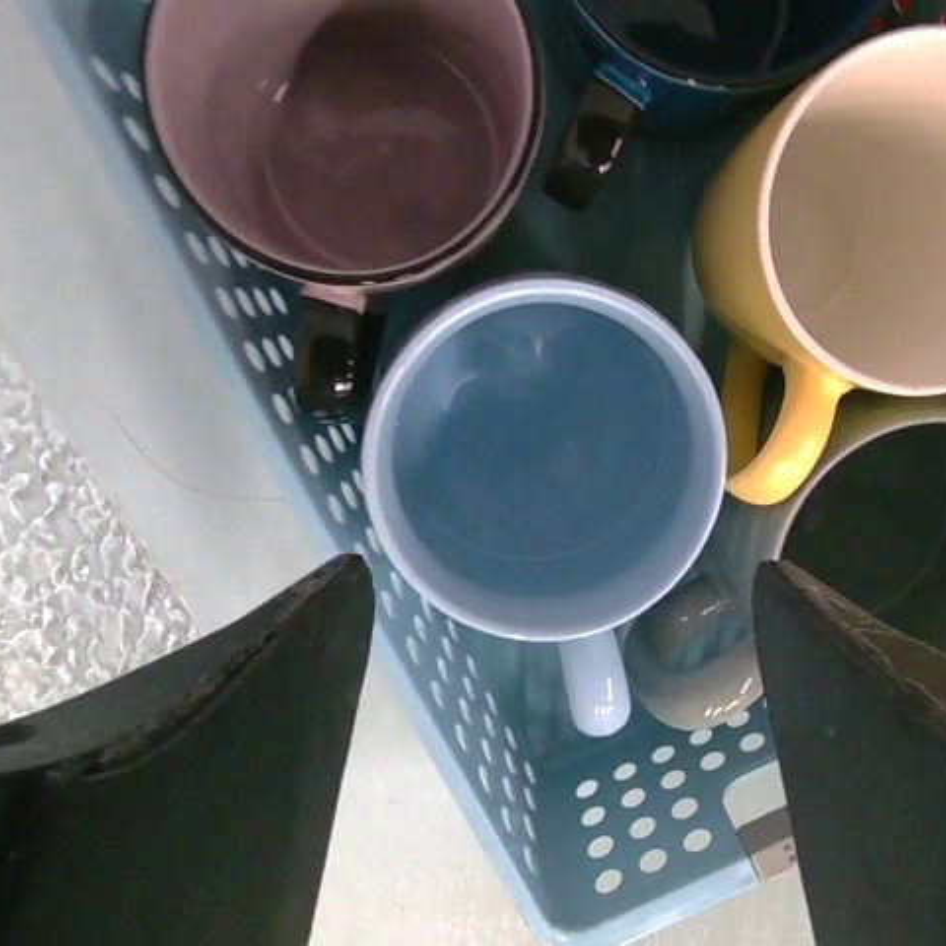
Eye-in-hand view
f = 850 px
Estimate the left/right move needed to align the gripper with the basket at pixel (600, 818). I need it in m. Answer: 0.012 m right
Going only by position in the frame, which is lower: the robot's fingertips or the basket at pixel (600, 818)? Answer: the basket at pixel (600, 818)
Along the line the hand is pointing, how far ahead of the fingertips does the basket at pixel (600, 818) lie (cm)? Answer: about 1.1 cm
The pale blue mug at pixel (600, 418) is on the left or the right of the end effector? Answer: right
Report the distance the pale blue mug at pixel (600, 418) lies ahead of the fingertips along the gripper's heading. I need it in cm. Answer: about 9.1 cm
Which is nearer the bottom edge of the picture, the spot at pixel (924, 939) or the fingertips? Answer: the spot at pixel (924, 939)
